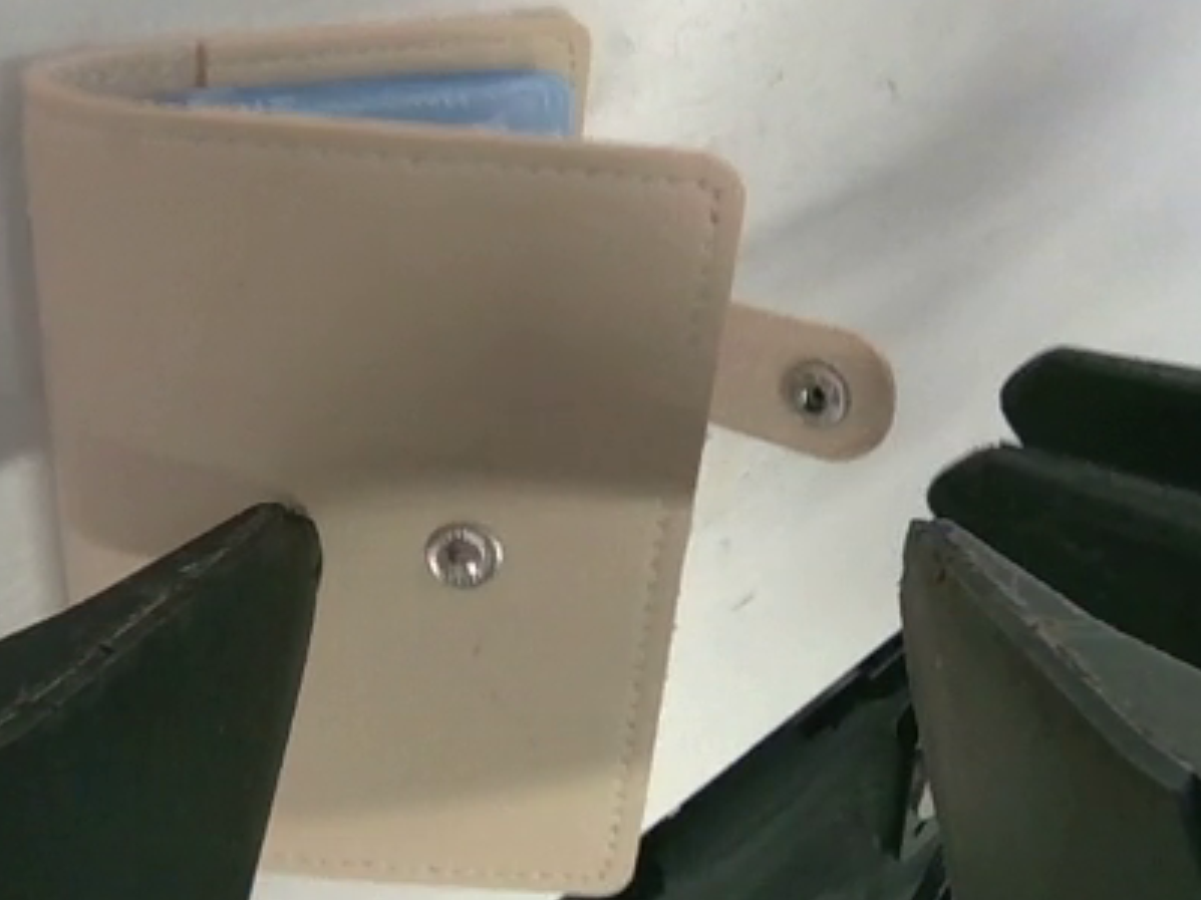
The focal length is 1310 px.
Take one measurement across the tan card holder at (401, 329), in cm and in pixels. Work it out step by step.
Physical size: about 11.6 cm
Edge pixels: (440, 22), (505, 887)
Size in the image = sqrt((505 - 440)^2 + (887 - 22)^2) = 867 px
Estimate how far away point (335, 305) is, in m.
0.14
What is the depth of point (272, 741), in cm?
13.6
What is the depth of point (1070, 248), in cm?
32.9
